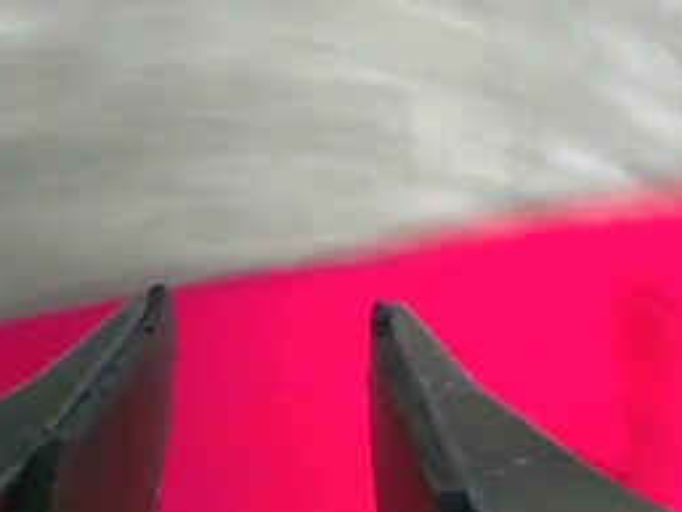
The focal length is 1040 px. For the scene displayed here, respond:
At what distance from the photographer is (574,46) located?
0.391 meters

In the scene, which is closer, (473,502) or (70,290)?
(473,502)

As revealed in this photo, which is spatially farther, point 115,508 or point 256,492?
point 256,492

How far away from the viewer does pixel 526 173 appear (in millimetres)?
380

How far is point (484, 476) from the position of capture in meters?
0.086

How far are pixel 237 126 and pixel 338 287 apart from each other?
0.199 ft

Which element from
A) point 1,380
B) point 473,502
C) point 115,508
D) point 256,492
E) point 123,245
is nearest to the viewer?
point 473,502

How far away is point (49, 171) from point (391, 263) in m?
0.116

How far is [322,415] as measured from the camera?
0.333 meters

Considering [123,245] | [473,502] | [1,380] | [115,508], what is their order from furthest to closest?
[123,245] → [1,380] → [115,508] → [473,502]

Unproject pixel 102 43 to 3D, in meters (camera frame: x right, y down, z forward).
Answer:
(-0.068, -0.061, 0.291)

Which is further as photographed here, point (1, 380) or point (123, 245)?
point (123, 245)

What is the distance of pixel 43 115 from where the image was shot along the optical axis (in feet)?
0.929

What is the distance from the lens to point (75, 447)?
0.092m

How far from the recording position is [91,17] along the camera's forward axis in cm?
28.9

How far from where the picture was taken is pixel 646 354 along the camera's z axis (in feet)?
1.324

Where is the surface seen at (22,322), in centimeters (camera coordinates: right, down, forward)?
(-8.7, 1.8, 28.2)

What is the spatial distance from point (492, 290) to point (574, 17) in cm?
11.2

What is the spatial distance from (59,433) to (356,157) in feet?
0.830

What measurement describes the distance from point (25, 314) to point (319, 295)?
0.301ft

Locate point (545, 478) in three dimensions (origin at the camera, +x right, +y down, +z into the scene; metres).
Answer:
(0.016, 0.018, 0.085)

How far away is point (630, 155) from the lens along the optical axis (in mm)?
409

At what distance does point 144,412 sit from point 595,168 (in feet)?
0.985
